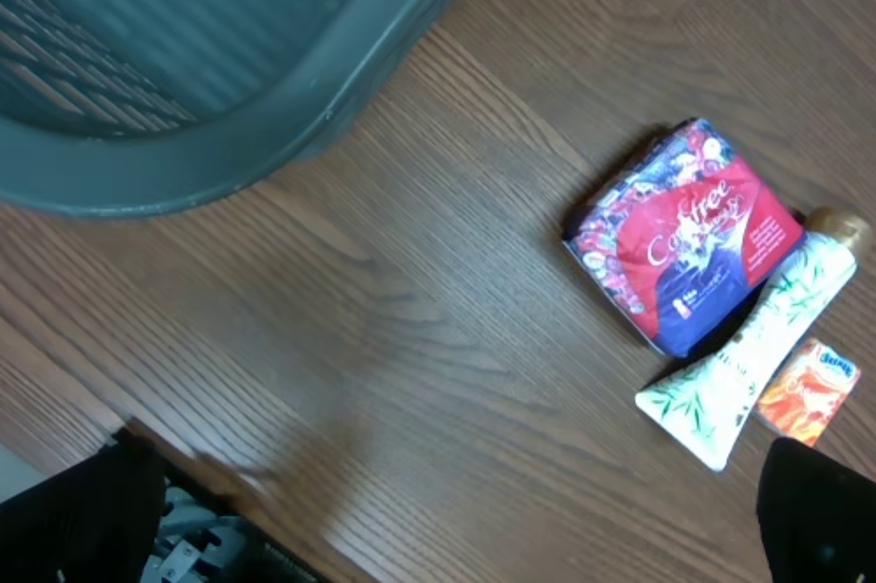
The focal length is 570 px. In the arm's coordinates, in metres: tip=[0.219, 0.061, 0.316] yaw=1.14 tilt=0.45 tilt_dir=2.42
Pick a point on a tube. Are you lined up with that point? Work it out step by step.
Tube: pixel (701, 401)
Where the gripper would land: (390, 304)
Gap right in the image ≈ 0.220 m
Gap up in the image ≈ -0.066 m
Image right, in the arm's axes = (cos(yaw), sin(yaw)) = (cos(1.14), sin(1.14)) = (0.418, 0.909)
Image up, in the arm's axes = (-sin(yaw), cos(yaw)) = (-0.909, 0.418)
Move = gap right * image right + gap up * image up = 0.220 * (0.418, 0.909) + (-0.066) * (-0.909, 0.418) = (0.152, 0.172) m
Goal = tip + move = (0.219, 0.061) + (0.152, 0.172) = (0.371, 0.233) m
Length of the move = sqrt(0.152^2 + 0.172^2) = 0.230 m
Lined up (within 0.02 m)? 0.230 >= 0.02, so no
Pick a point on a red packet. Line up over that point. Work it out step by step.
Red packet: pixel (810, 388)
Where the gripper would land: (390, 304)
Gap right in the image ≈ 0.315 m
Gap up in the image ≈ -0.062 m
Image right, in the arm's axes = (cos(yaw), sin(yaw)) = (cos(1.14), sin(1.14)) = (0.418, 0.909)
Image up, in the arm's axes = (-sin(yaw), cos(yaw)) = (-0.909, 0.418)
Move = gap right * image right + gap up * image up = 0.315 * (0.418, 0.909) + (-0.062) * (-0.909, 0.418) = (0.188, 0.260) m
Goal = tip + move = (0.219, 0.061) + (0.188, 0.260) = (0.407, 0.321) m
Length of the move = sqrt(0.188^2 + 0.260^2) = 0.321 m
Lined up before the move (within 0.02 m)? 0.321 >= 0.02, so no
